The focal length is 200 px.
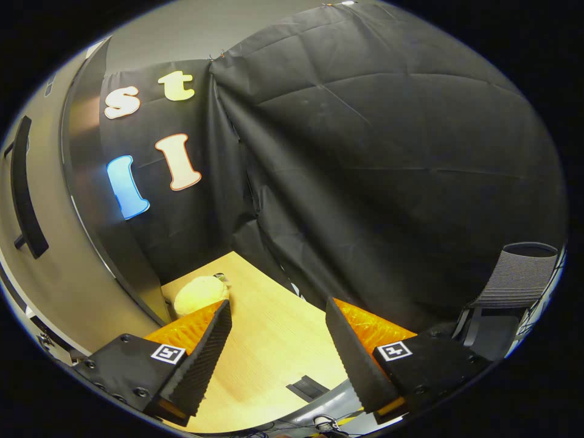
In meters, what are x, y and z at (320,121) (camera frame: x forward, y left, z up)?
(0.590, -0.106, 0.379)

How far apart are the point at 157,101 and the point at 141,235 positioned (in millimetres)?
754

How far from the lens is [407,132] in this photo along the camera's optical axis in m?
0.426

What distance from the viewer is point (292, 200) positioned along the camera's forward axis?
0.845 m

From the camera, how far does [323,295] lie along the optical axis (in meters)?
0.868

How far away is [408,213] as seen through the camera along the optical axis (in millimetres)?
537

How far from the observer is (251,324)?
428mm

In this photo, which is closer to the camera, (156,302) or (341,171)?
(156,302)

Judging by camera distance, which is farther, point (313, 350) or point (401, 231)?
point (401, 231)

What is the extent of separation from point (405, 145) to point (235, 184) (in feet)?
2.701

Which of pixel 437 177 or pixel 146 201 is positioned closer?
pixel 437 177

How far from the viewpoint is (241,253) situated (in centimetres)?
107.5

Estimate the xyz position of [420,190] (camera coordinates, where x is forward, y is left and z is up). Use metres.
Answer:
(0.478, -0.379, 0.097)

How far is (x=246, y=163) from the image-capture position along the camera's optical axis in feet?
3.248

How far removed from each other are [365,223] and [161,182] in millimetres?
882

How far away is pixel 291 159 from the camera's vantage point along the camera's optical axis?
779 mm

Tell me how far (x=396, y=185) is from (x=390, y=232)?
0.192 meters
